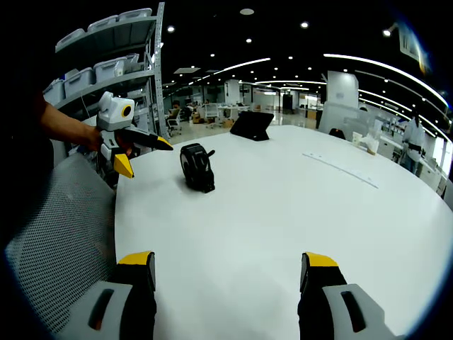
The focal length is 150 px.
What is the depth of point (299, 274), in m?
0.139
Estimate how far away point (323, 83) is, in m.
3.653
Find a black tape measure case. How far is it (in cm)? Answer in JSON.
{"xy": [195, 163], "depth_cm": 28.3}
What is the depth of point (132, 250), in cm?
16.9
